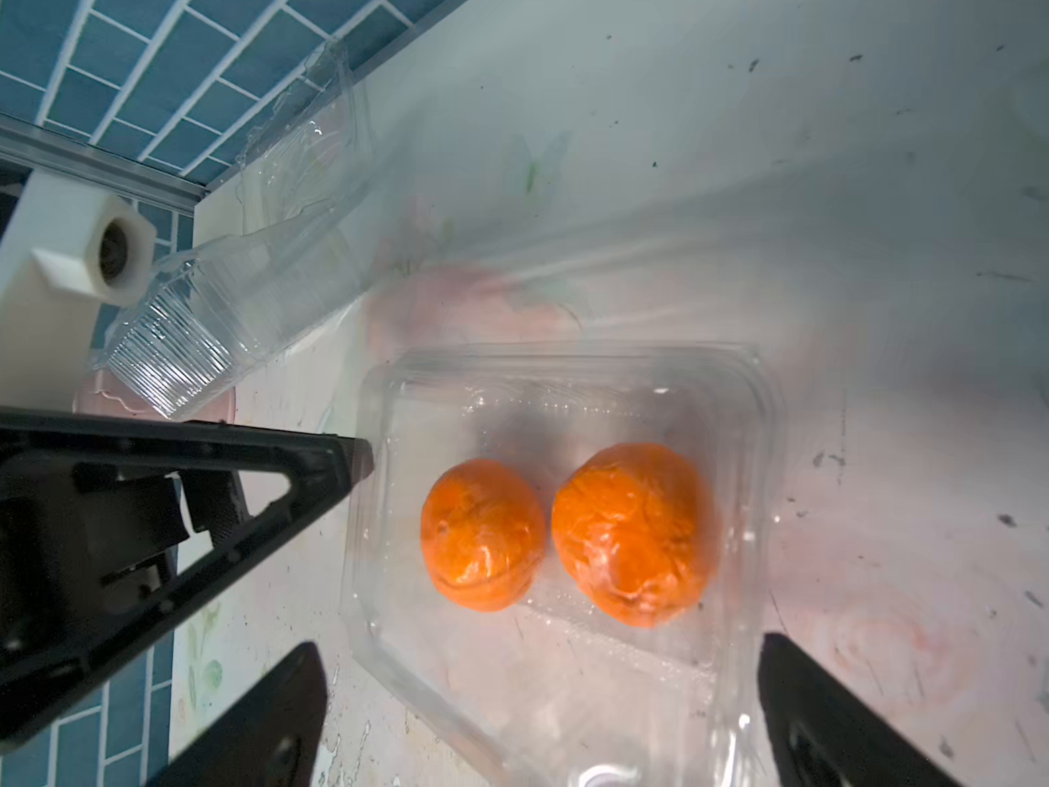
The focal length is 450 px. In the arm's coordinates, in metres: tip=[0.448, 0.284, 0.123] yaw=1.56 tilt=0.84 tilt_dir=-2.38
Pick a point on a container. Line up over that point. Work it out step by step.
Container: pixel (561, 695)
Spot straight below the gripper: (665, 578)
Error right in the image: about -0.067 m
Error up in the image: about -0.069 m
Image right, in the arm's axes = (cos(yaw), sin(yaw)) = (cos(1.56), sin(1.56)) = (0.011, 1.000)
Image up, in the arm's axes = (-sin(yaw), cos(yaw)) = (-1.000, 0.011)
Move = error right * image right + error up * image up = -0.067 * (0.011, 1.000) + (-0.069) * (-1.000, 0.011) = (0.068, -0.068) m
Goal = tip + move = (0.448, 0.284) + (0.068, -0.068) = (0.516, 0.216) m
Distance to move = sqrt(0.068^2 + (-0.068)^2) = 0.096 m
Lined up already (within 0.02 m)? 0.096 >= 0.02, so no
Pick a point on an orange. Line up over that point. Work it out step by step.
Orange: pixel (480, 516)
Spot straight below the gripper: (665, 578)
Error right in the image: about -0.074 m
Error up in the image: about 0.013 m
Image right, in the arm's axes = (cos(yaw), sin(yaw)) = (cos(1.56), sin(1.56)) = (0.011, 1.000)
Image up, in the arm's axes = (-sin(yaw), cos(yaw)) = (-1.000, 0.011)
Move = error right * image right + error up * image up = -0.074 * (0.011, 1.000) + 0.013 * (-1.000, 0.011) = (-0.014, -0.074) m
Goal = tip + move = (0.448, 0.284) + (-0.014, -0.074) = (0.434, 0.210) m
Distance to move = sqrt((-0.014)^2 + (-0.074)^2) = 0.075 m
Lined up already (within 0.02 m)? 0.075 >= 0.02, so no
